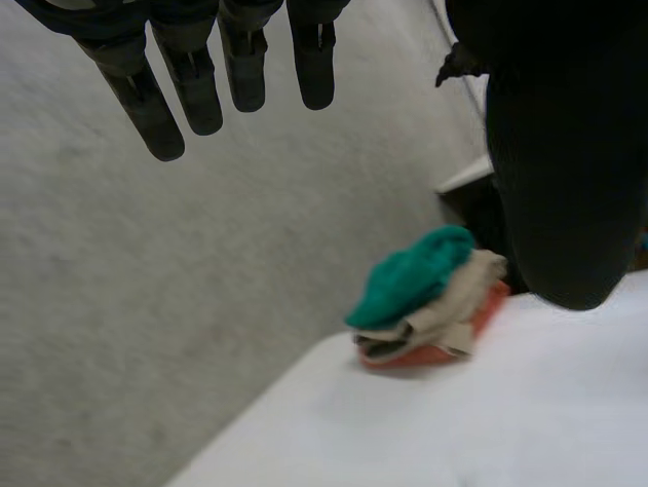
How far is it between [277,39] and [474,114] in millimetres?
1590

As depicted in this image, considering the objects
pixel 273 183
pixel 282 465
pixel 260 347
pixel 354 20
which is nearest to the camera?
pixel 282 465

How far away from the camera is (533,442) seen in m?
0.38

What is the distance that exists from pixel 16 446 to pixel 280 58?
1.09 meters

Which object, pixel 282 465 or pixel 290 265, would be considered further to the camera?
pixel 290 265

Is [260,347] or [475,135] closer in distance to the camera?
[260,347]

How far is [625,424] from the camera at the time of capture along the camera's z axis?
1.149 feet

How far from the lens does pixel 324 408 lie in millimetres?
635

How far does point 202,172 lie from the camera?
2.893 ft

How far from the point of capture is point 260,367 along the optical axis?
0.84 metres

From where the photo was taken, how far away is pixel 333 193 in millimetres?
1196

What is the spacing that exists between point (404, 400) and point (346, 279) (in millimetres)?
594

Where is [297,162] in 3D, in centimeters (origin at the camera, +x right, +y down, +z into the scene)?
(-7.4, -22.2, 111.5)

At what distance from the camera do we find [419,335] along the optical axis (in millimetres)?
543

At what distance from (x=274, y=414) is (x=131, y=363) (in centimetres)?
25.7

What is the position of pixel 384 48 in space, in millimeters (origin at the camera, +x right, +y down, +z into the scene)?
(260, -839, 1737)

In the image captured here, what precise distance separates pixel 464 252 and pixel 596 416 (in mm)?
285

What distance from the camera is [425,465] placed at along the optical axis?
16.26 inches

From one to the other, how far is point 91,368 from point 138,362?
7.1 centimetres

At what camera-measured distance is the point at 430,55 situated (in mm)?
2153

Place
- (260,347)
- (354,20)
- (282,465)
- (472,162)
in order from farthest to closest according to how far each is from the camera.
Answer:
(472,162) → (354,20) → (260,347) → (282,465)

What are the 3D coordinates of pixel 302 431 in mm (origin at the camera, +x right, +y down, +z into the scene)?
(-33, 281, 599)

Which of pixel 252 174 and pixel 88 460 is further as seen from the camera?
pixel 252 174
